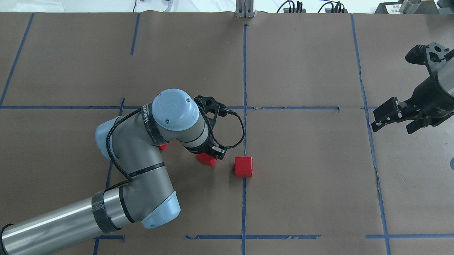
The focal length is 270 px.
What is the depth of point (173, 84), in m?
0.93
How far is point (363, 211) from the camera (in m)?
0.79
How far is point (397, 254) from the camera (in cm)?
74.4
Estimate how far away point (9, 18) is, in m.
1.02
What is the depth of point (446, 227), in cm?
77.0
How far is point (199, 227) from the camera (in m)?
0.76
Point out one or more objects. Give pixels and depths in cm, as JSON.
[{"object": "aluminium frame post", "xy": [244, 8], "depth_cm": 99.0}, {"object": "metal cup", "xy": [408, 6], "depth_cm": 107.6}]
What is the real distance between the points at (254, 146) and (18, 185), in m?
0.70
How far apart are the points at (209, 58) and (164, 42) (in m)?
0.18
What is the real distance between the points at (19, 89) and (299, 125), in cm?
93.2
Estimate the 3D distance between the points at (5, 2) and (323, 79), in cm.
138.8
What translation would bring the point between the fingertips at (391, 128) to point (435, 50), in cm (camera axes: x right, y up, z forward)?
2.1, 14.1, -12.0
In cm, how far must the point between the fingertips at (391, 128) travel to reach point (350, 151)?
22.8
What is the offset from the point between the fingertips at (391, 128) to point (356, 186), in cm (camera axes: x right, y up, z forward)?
-0.9, -16.3, 18.2
